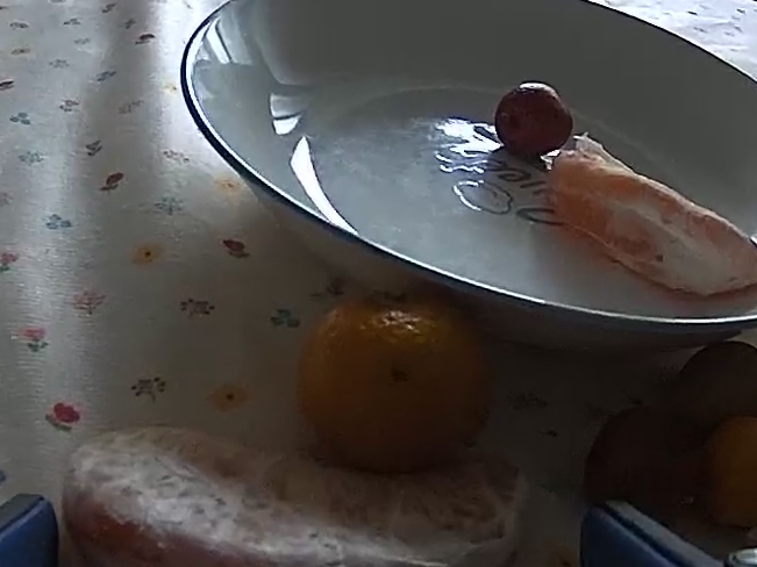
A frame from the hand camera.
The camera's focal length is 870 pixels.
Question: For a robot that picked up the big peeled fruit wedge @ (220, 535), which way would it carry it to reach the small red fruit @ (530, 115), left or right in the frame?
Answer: Right.

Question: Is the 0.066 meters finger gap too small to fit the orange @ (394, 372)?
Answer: No.

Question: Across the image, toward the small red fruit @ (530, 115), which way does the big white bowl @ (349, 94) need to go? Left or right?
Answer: Right.

